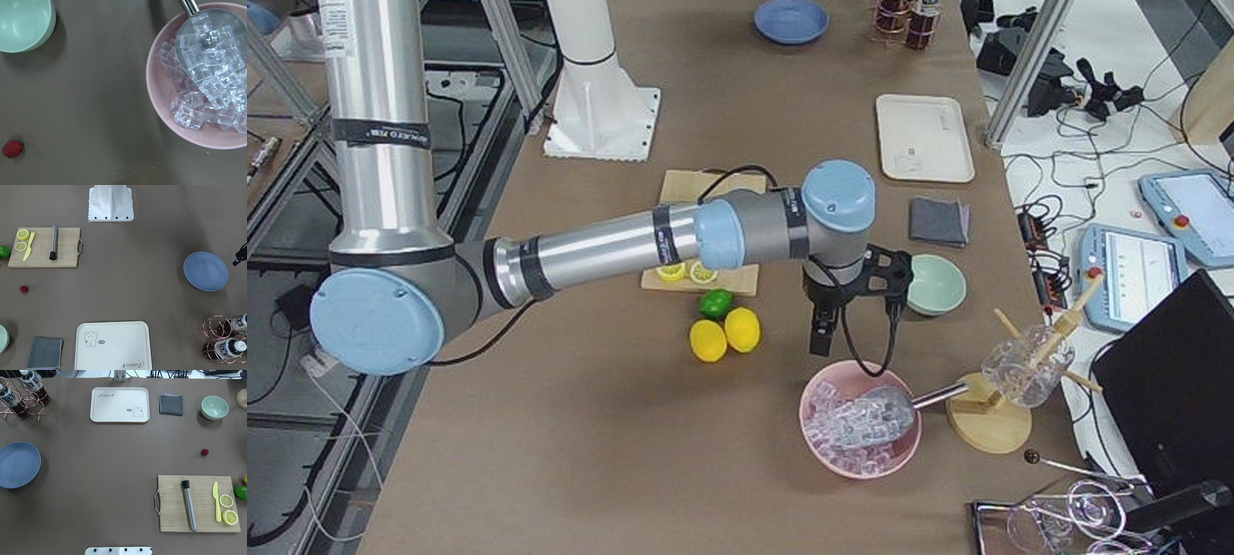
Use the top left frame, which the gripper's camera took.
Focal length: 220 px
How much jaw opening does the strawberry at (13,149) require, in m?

About 0.032 meters.

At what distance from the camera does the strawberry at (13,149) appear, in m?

About 0.385 meters.

